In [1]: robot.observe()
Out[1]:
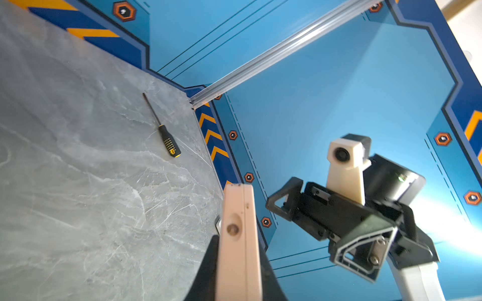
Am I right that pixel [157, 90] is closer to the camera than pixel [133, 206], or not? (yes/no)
No.
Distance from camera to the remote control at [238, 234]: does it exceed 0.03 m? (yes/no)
Yes.
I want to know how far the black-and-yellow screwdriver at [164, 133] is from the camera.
~0.479 m.
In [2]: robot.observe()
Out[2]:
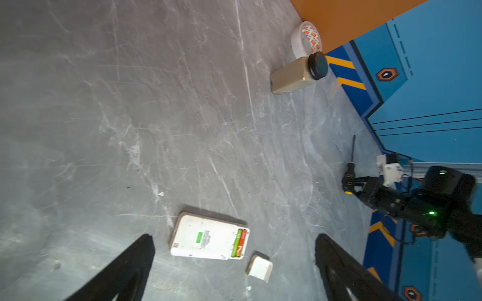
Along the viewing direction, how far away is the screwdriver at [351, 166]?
~0.530 m.
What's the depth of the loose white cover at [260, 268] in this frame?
~0.341 m.
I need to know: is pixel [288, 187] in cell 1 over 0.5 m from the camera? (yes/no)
No.
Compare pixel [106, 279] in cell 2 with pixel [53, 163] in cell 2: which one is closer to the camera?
Pixel [106, 279] in cell 2.
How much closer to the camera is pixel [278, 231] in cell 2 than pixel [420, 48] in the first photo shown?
0.208 m.
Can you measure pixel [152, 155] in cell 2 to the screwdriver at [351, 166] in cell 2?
~0.566 m.
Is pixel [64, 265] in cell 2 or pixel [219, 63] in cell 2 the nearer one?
Pixel [64, 265] in cell 2.
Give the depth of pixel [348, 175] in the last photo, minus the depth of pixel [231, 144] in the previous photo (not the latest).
-0.271 m.
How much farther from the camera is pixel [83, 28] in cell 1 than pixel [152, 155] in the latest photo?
0.107 m.
